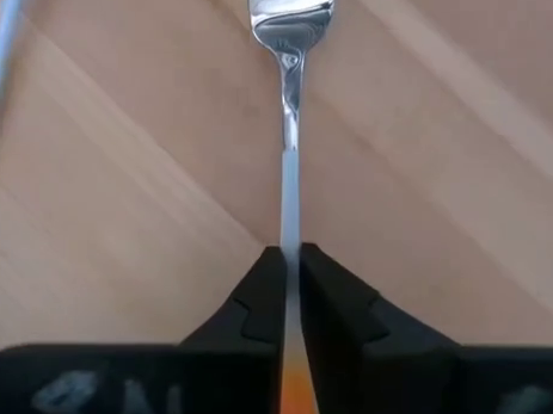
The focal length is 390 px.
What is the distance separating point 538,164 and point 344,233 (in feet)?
0.208

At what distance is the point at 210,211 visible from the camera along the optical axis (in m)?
0.113

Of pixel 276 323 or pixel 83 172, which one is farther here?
pixel 83 172

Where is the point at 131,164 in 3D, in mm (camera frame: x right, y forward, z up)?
(-44, 113, 13)

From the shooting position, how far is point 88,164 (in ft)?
0.367

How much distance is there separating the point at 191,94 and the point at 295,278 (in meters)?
0.064

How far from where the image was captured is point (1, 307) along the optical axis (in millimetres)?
105

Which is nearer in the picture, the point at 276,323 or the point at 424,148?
the point at 276,323

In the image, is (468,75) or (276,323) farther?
(468,75)

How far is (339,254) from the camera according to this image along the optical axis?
4.48 inches

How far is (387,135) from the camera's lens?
119 millimetres

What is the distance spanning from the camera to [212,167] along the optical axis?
0.375 ft

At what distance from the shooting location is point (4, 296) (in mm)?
105

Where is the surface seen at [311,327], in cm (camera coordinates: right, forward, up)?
(0.7, 8.1, -2.6)

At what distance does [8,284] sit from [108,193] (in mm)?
39

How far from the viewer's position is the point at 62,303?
106mm

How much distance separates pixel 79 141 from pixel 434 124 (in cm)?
10.9

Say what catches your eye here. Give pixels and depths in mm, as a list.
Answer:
- silver shaft [287, 218]: 114 mm
- orange handle [293, 402]: 106 mm
- fork [287, 134]: 117 mm
